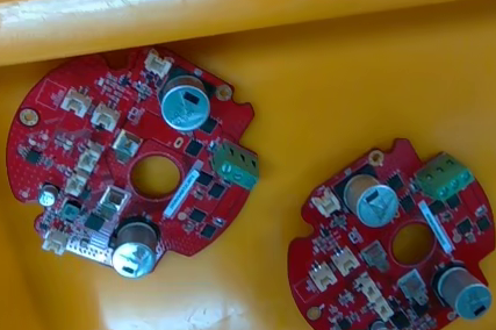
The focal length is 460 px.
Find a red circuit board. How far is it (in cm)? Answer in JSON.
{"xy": [42, 141], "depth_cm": 16.5}
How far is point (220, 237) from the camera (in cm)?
19.3
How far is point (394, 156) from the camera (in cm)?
18.0
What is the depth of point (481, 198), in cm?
19.0
